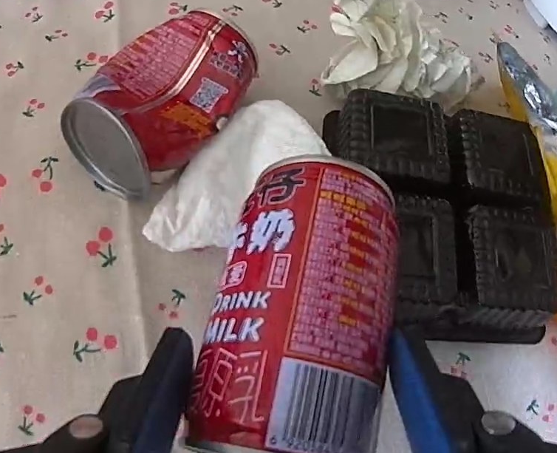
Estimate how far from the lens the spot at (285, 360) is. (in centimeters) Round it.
approximately 9 centimeters

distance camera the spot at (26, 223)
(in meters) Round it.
approximately 0.18 meters

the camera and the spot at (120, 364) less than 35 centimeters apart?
yep

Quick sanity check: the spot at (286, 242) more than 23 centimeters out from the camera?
nope

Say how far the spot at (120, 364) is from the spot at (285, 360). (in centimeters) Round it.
approximately 10 centimeters

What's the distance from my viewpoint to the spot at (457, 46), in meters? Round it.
approximately 0.28 meters

